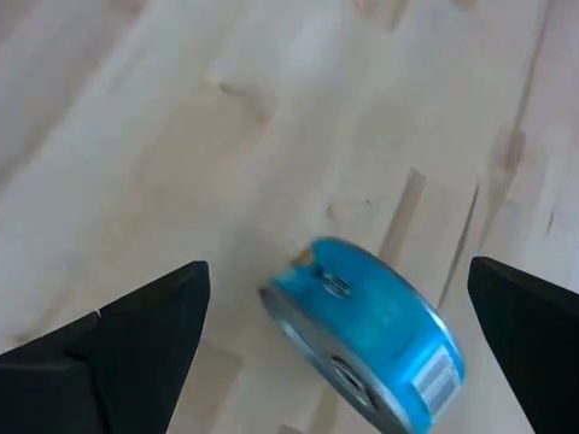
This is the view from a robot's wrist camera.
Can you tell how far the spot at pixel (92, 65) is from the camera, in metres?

0.209

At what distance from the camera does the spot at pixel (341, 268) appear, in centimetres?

13.6

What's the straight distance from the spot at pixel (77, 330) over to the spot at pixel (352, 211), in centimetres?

16.8

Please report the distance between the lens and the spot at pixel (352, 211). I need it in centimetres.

21.9

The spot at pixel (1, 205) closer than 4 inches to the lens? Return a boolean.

False

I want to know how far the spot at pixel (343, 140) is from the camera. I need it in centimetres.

22.7

